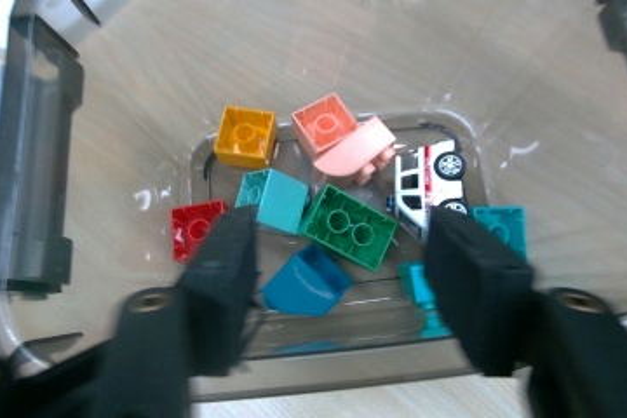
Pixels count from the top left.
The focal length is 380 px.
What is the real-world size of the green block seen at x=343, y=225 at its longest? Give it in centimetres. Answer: Estimated 4.9 cm.
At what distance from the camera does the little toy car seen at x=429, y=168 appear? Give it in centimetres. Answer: Around 20.9 cm.
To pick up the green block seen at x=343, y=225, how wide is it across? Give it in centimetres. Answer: 3.0 cm wide.
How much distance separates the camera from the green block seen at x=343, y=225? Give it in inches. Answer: The camera is 8.3 in from the green block seen at x=343, y=225.
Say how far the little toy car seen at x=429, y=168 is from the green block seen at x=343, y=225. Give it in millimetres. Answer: Somewhere around 57 mm.
